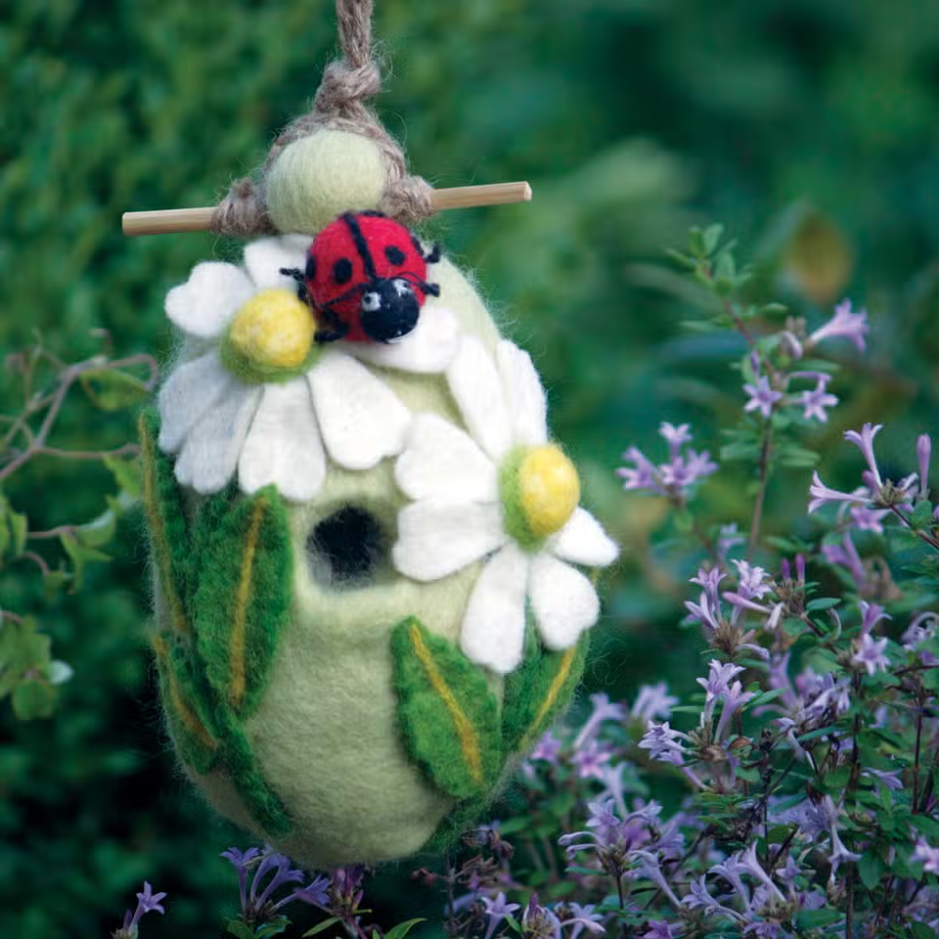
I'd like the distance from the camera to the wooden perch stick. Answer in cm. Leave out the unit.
74.7
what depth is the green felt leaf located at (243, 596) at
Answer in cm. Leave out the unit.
70.1
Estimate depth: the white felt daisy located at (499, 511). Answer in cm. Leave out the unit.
71.5
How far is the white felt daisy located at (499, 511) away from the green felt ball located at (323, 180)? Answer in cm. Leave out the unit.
12.6
